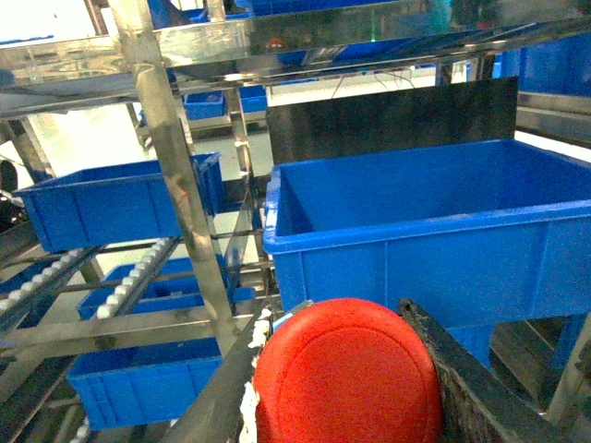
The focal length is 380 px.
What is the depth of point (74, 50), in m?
0.36
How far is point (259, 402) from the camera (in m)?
0.07
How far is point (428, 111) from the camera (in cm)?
68.1
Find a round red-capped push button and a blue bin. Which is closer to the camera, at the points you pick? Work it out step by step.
Round red-capped push button: at (345, 371), depth ≈ 6.8 cm
Blue bin: at (473, 231), depth ≈ 39.6 cm
Compare the depths: 6.8 < 39.6
Closer to the camera: round red-capped push button
